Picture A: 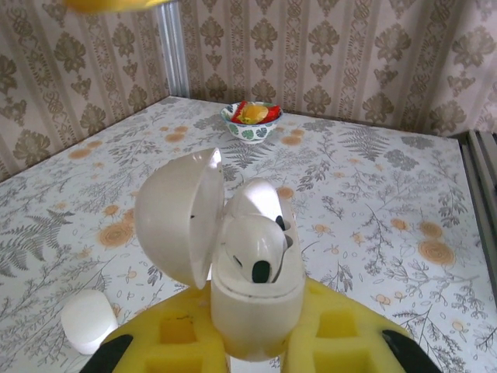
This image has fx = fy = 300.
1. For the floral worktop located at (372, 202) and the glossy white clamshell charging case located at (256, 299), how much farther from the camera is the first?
384 mm.
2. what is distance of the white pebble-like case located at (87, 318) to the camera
270 mm.
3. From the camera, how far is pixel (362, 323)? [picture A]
63 mm.
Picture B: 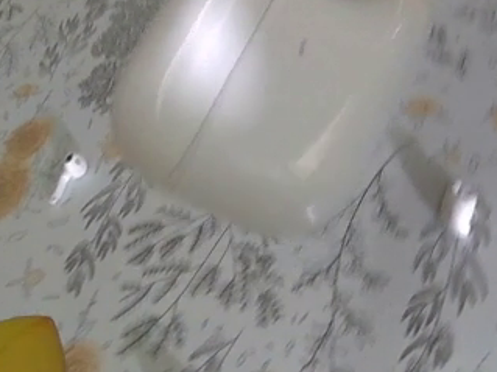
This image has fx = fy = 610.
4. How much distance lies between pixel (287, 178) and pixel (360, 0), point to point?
32 mm.
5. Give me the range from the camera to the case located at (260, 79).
94 mm.
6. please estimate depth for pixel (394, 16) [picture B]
97 mm.
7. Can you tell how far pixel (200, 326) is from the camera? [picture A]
64 mm.
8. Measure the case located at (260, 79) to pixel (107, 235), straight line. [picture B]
279 mm.
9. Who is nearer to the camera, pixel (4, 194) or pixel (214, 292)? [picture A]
Pixel (214, 292).
